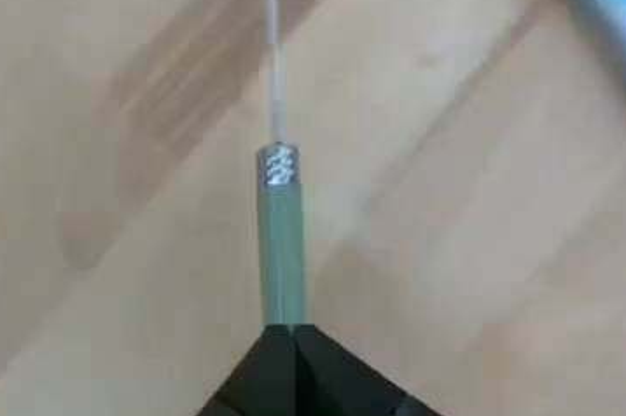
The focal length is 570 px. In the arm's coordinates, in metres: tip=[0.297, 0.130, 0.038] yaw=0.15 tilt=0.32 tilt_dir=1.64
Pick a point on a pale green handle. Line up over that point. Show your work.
Pale green handle: at (278, 256)
Spot straight below the gripper: (269, 313)
Offset right in the picture ≈ 0.002 m
Offset up in the picture ≈ 0.015 m
Picture right, in the arm's axes = (cos(yaw), sin(yaw)) = (cos(0.15), sin(0.15)) = (0.989, 0.149)
Picture up, in the arm's axes = (-sin(yaw), cos(yaw)) = (-0.149, 0.989)
Move = offset right * picture right + offset up * picture up = 0.002 * (0.989, 0.149) + 0.015 * (-0.149, 0.989) = (0.000, 0.015) m
New position = tip + move = (0.297, 0.130) + (0.000, 0.015) = (0.297, 0.145) m
Distance to move = sqrt(0.000^2 + 0.015^2) = 0.015 m
Lined up already (within 0.02 m)? 0.015 < 0.02, so yes
